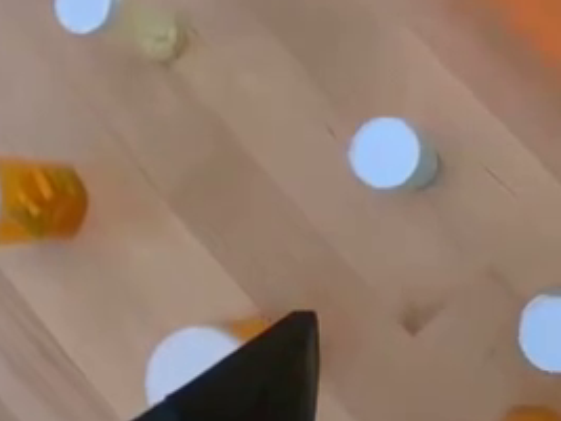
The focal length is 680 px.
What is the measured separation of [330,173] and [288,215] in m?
0.028

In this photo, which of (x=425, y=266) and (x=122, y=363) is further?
(x=122, y=363)

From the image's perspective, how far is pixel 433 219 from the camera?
0.303 m

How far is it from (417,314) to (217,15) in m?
0.173

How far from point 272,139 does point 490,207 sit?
0.108 m

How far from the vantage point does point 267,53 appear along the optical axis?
335 millimetres

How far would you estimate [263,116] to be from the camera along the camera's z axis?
335mm

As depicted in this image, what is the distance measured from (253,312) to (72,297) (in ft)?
0.325

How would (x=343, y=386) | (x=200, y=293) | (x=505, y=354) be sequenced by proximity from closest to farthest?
(x=505, y=354) → (x=343, y=386) → (x=200, y=293)

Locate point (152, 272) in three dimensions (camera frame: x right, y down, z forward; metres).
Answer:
(-0.061, 0.031, 0.355)

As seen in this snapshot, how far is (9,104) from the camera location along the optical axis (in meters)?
0.388

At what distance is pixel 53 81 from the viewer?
37.9cm

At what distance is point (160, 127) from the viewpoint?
13.97 inches

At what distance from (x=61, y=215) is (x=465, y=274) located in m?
0.197

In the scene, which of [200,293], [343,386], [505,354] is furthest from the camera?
[200,293]

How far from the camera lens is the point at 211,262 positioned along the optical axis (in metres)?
0.343

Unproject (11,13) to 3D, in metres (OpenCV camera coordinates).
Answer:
(-0.137, -0.102, 0.389)

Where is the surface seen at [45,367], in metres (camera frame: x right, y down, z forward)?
(-0.119, 0.081, 0.377)

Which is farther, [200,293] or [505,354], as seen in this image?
[200,293]

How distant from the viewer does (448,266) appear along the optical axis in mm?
300

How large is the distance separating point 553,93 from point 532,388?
129 mm

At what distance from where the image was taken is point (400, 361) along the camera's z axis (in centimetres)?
30.7

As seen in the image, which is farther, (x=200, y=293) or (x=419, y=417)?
(x=200, y=293)
